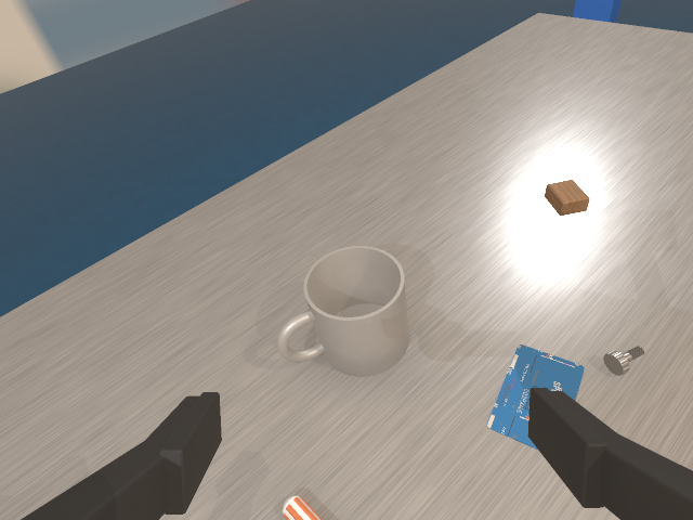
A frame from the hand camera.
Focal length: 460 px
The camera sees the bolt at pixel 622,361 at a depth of 358 millimeters.
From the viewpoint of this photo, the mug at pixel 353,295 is 448 millimeters away.
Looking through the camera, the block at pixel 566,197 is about 505 millimeters away.
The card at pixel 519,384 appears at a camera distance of 376 millimeters.
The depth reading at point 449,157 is 630 millimeters.
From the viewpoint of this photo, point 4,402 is 439 millimeters away.
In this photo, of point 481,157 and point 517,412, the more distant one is point 481,157.
